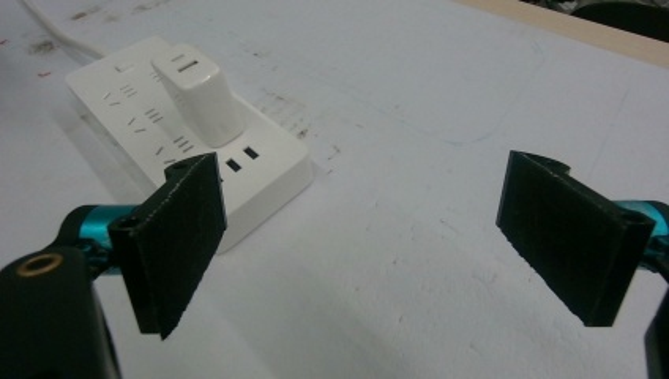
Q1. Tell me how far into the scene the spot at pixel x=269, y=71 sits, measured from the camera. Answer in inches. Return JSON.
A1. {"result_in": 12.7}

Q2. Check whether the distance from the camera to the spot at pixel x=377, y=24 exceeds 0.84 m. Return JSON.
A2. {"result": false}

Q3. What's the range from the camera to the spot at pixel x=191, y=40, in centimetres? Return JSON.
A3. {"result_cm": 36.1}

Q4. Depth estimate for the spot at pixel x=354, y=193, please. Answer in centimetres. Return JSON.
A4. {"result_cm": 23.7}

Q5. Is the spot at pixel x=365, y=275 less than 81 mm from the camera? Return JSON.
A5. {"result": false}

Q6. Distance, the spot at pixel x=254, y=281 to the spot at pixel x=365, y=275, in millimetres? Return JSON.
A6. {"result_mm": 65}

